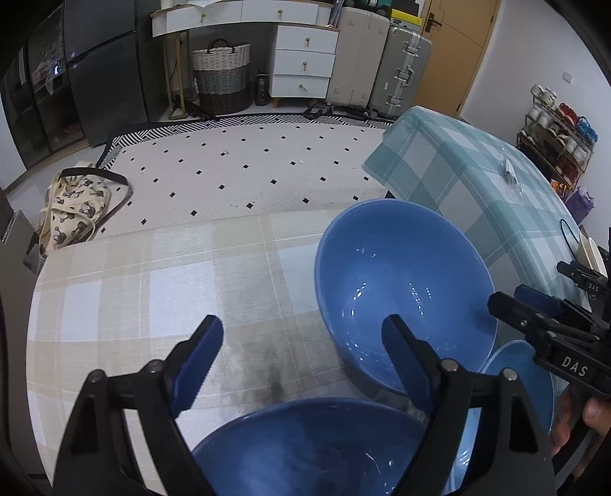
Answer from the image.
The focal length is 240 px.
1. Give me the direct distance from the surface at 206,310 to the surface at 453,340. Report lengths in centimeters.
23.7
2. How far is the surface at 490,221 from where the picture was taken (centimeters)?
26.6
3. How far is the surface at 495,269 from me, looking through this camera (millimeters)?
265
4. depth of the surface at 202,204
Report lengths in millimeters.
756
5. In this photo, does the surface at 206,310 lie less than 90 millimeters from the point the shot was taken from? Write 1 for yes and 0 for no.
0
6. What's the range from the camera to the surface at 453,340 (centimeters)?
17.0
